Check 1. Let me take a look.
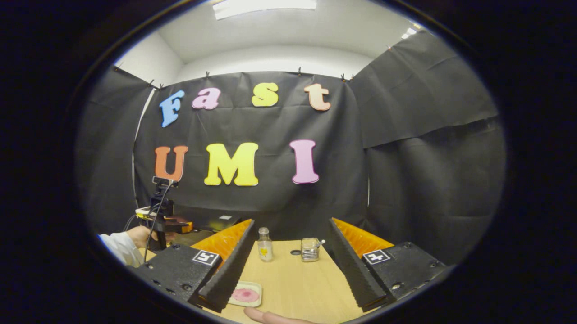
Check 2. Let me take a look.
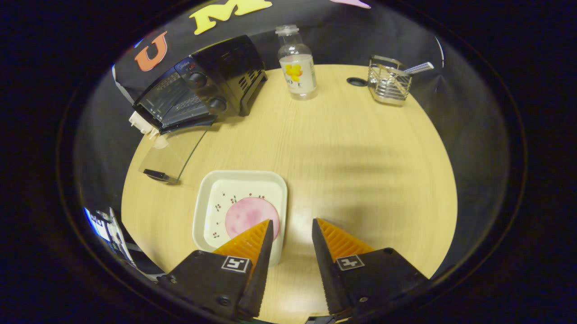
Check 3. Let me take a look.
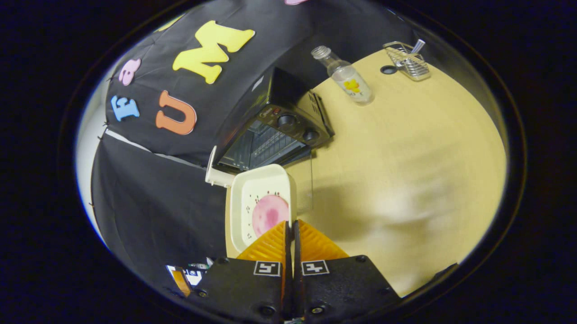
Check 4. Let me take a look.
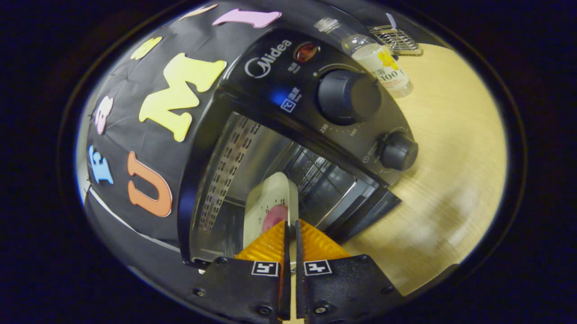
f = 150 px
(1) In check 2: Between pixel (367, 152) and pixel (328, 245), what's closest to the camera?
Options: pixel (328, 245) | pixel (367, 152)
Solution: pixel (328, 245)
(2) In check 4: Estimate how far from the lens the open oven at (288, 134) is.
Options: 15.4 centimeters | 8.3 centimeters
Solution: 8.3 centimeters
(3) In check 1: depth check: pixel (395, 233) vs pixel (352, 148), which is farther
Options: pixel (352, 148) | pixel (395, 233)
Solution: pixel (352, 148)
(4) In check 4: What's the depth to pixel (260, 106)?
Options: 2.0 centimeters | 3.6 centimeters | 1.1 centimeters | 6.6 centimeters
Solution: 6.6 centimeters
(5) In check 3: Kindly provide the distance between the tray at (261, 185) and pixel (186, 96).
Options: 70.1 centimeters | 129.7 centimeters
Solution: 70.1 centimeters
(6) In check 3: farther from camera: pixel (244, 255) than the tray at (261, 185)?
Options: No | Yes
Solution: No
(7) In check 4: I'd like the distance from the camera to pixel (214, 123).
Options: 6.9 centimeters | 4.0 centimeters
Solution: 6.9 centimeters
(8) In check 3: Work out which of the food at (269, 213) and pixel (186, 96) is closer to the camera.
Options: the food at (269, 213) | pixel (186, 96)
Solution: the food at (269, 213)
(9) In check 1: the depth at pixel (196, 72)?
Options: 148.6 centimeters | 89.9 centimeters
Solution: 89.9 centimeters
